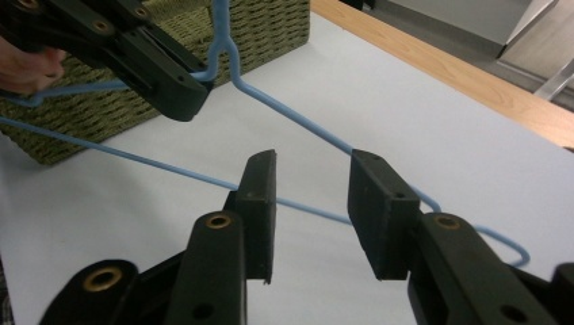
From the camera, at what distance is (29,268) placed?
251mm

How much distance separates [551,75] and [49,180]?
6.134 feet

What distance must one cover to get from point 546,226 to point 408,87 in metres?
0.208

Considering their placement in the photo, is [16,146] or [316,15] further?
[316,15]

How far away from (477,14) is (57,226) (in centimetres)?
178.8

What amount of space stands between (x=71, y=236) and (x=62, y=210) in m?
0.032

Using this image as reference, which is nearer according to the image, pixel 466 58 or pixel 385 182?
pixel 385 182

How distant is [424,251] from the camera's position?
0.066 metres

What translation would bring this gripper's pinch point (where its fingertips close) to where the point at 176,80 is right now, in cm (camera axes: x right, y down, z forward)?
(-5.4, -4.0, 0.9)

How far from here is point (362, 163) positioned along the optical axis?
9.3 cm

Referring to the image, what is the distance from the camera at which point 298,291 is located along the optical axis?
0.237 metres

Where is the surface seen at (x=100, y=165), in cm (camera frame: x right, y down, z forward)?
(-19.9, 0.4, 31.4)

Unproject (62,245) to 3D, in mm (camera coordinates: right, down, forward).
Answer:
(-201, 75, 263)

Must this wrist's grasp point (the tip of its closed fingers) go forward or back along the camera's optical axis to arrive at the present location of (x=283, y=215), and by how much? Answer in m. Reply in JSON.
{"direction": "forward", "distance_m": 0.164}

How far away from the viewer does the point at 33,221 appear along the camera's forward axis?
0.907 ft

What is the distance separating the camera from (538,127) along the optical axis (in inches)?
14.08

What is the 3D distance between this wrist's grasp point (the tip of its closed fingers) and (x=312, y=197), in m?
0.179

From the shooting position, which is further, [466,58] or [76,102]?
[466,58]

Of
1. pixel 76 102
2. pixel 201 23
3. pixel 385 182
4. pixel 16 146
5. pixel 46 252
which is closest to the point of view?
pixel 385 182

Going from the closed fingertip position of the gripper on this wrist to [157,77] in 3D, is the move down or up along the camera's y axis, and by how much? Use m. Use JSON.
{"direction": "up", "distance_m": 0.042}

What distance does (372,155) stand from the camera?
0.098 meters

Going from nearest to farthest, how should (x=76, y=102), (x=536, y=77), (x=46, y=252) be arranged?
(x=46, y=252), (x=76, y=102), (x=536, y=77)

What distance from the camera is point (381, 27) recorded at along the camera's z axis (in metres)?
0.500

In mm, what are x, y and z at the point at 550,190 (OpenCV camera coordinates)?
(258, 28, 286)

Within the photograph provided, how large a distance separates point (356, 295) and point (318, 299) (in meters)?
0.031

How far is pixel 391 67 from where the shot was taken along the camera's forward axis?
40.5cm
